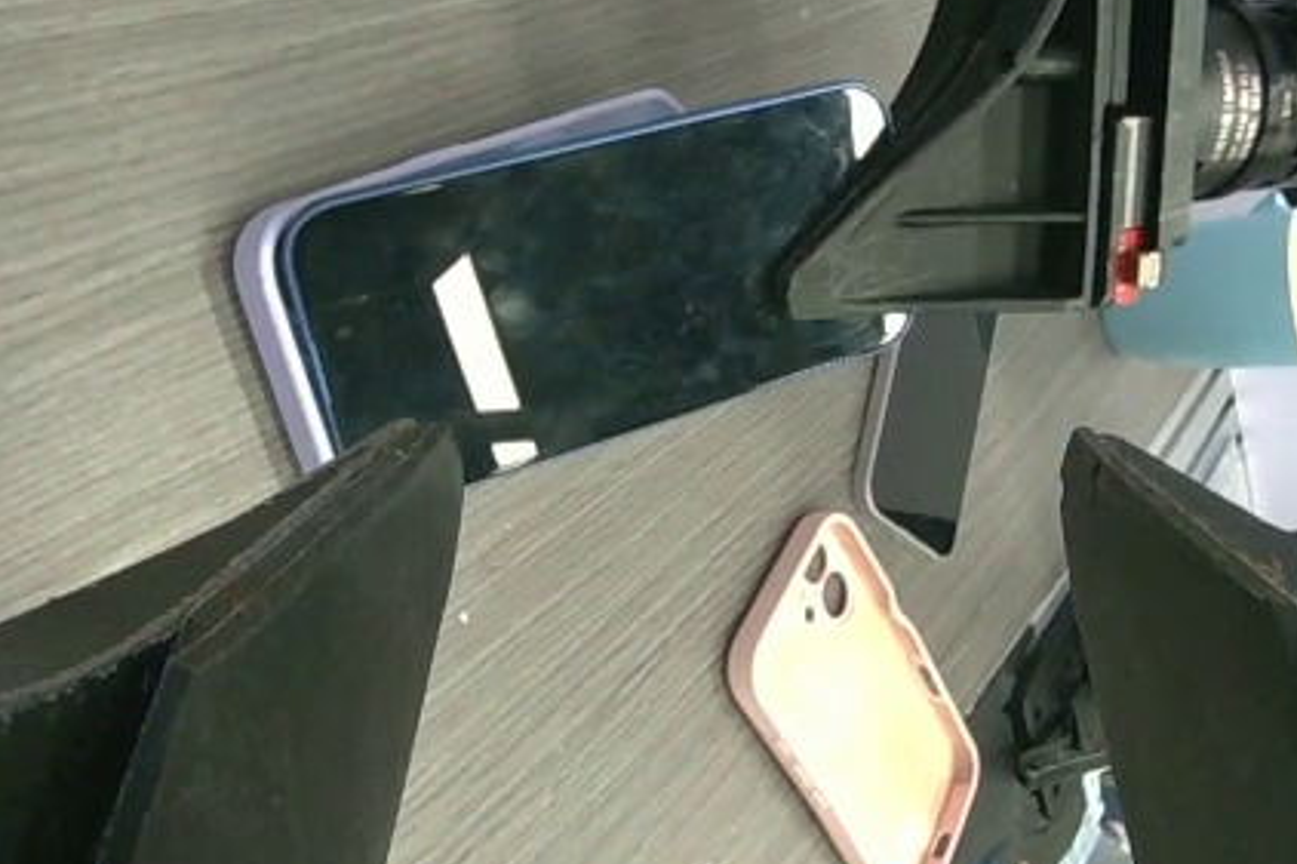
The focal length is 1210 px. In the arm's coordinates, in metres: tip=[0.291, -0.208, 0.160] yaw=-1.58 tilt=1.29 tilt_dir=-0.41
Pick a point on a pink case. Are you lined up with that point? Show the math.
Pink case: at (831, 671)
Going straight down, the gripper lands at: (157, 487)
Offset right in the picture ≈ 0.239 m
Offset up in the picture ≈ -0.053 m
Picture right, in the arm's axes = (cos(yaw), sin(yaw)) = (cos(-1.58), sin(-1.58)) = (-0.009, -1.000)
Picture up, in the arm's axes = (-sin(yaw), cos(yaw)) = (1.000, -0.009)
Move = offset right × picture right + offset up × picture up = 0.239 × (-0.009, -1.000) + (-0.053) × (1.000, -0.009) = (-0.055, -0.239) m
New position = tip + move = (0.291, -0.208) + (-0.055, -0.239) = (0.236, -0.447) m
Distance to move = √((-0.055)² + (-0.239)²) = 0.245 m
Lined up (within 0.02 m)? 0.245 ≥ 0.02, so no
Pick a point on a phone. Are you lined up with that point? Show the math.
Phone: at (551, 302)
Going straight down, the gripper lands at: (157, 487)
Offset right in the picture ≈ 0.071 m
Offset up in the picture ≈ 0.045 m
Picture right, in the arm's axes = (cos(yaw), sin(yaw)) = (cos(-1.58), sin(-1.58)) = (-0.009, -1.000)
Picture up, in the arm's axes = (-sin(yaw), cos(yaw)) = (1.000, -0.009)
Move = offset right × picture right + offset up × picture up = 0.071 × (-0.009, -1.000) + 0.045 × (1.000, -0.009) = (0.044, -0.071) m
New position = tip + move = (0.291, -0.208) + (0.044, -0.071) = (0.335, -0.279) m
Distance to move = √(0.044² + (-0.071)²) = 0.084 m
Lined up (within 0.02 m)? 0.084 ≥ 0.02, so no
